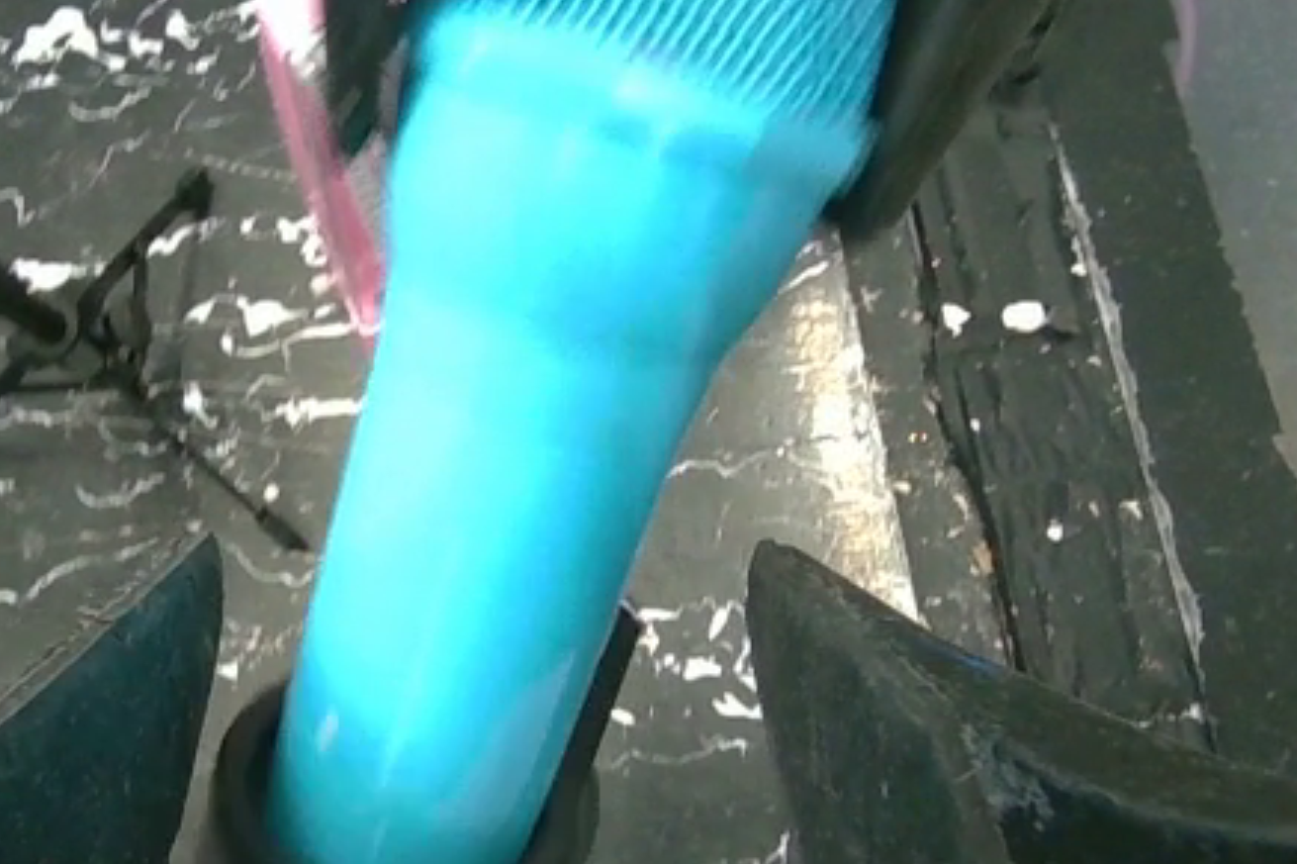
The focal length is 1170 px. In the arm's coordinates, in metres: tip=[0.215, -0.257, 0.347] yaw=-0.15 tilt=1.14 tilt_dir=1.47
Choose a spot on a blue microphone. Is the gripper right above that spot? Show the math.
Blue microphone: pixel (651, 16)
Going straight down, the gripper lands at: (480, 570)
Error right in the picture ≈ 0.022 m
Error up in the picture ≈ 0.037 m
Picture right, in the arm's axes = (cos(yaw), sin(yaw)) = (cos(-0.15), sin(-0.15)) = (0.989, -0.149)
Picture up, in the arm's axes = (-sin(yaw), cos(yaw)) = (0.149, 0.989)
Move = error right * picture right + error up * picture up = 0.022 * (0.989, -0.149) + 0.037 * (0.149, 0.989) = (0.027, 0.033) m
Target = tip + move = (0.215, -0.257) + (0.027, 0.033) = (0.242, -0.224) m
Distance to move = sqrt(0.027^2 + 0.033^2) = 0.043 m
Lined up (within 0.02 m)? 0.043 >= 0.02, so no
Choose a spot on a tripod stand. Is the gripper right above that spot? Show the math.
Tripod stand: pixel (84, 336)
Going straight down, the gripper lands at: (480, 570)
Error right in the picture ≈ -0.184 m
Error up in the picture ≈ 0.128 m
Picture right, in the arm's axes = (cos(yaw), sin(yaw)) = (cos(-0.15), sin(-0.15)) = (0.989, -0.149)
Picture up, in the arm's axes = (-sin(yaw), cos(yaw)) = (0.149, 0.989)
Move = error right * picture right + error up * picture up = -0.184 * (0.989, -0.149) + 0.128 * (0.149, 0.989) = (-0.163, 0.154) m
Target = tip + move = (0.215, -0.257) + (-0.163, 0.154) = (0.052, -0.103) m
Distance to move = sqrt((-0.163)^2 + 0.154^2) = 0.224 m
Lined up (within 0.02 m)? 0.224 >= 0.02, so no
